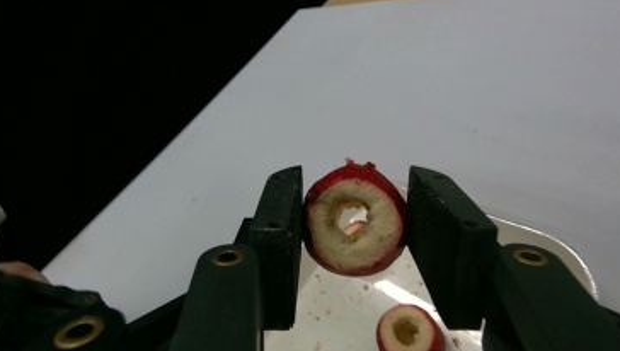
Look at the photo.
* **pixel (x=304, y=80) depth (cm):** 42
* **pixel (x=450, y=41) depth (cm):** 32
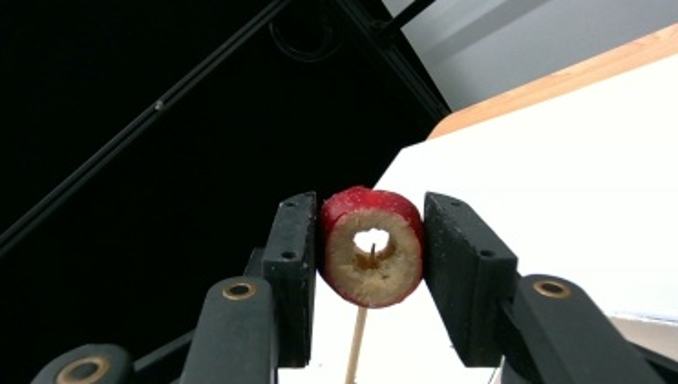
* **pixel (x=344, y=28) depth (cm):** 140
* **pixel (x=243, y=117) depth (cm):** 131
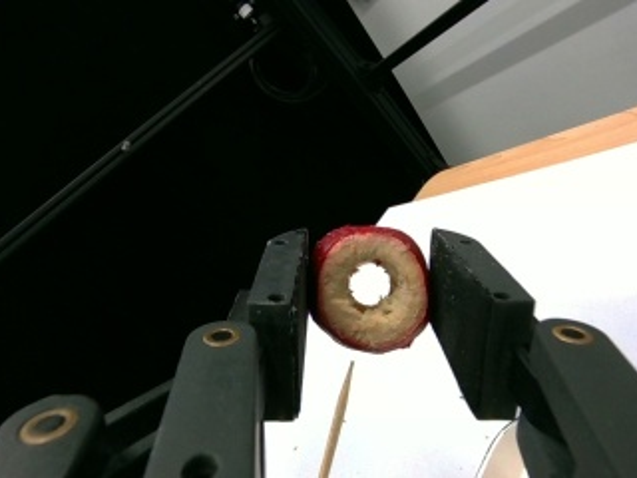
* **pixel (x=365, y=176) depth (cm):** 156
* **pixel (x=100, y=144) depth (cm):** 116
